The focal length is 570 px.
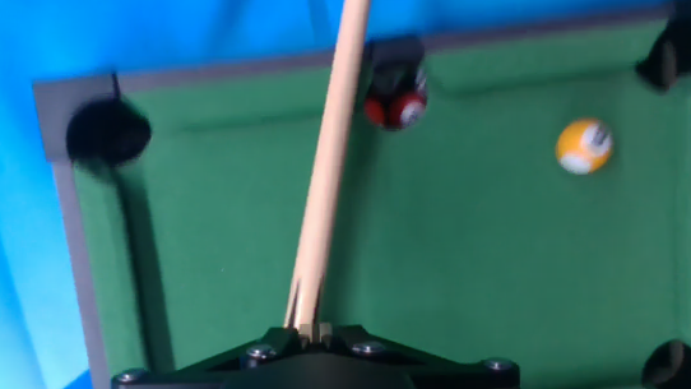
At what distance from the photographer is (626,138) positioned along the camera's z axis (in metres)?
0.32

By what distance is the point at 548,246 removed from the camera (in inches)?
12.74

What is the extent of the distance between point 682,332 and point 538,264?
0.308 feet

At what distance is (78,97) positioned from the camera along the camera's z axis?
268 millimetres

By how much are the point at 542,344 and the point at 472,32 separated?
7.02 inches

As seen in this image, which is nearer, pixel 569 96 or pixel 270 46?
pixel 569 96

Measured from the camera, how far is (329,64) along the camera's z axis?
0.28 meters

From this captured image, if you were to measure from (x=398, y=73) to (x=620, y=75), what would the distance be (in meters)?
0.12

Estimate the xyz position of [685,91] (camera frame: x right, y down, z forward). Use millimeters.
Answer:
(178, -54, 308)

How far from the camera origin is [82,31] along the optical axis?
32.9 cm

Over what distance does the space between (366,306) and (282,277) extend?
0.05 meters

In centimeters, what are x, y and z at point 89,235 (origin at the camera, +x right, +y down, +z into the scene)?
(-12.6, 2.0, 28.1)

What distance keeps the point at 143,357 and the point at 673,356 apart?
1.011 ft

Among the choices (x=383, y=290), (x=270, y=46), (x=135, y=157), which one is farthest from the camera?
(x=270, y=46)

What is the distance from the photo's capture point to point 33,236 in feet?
1.14

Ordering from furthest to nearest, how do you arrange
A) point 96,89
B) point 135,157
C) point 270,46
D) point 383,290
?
point 270,46 > point 383,290 > point 135,157 > point 96,89

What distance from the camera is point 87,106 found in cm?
27.1

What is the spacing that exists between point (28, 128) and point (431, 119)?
0.773 feet

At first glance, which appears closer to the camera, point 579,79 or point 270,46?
point 579,79

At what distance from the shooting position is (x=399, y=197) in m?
0.31

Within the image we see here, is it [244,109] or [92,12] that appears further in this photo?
[92,12]

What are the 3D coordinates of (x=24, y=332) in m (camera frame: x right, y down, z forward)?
(-0.201, 0.086, 0.359)

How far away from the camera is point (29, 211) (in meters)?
0.35
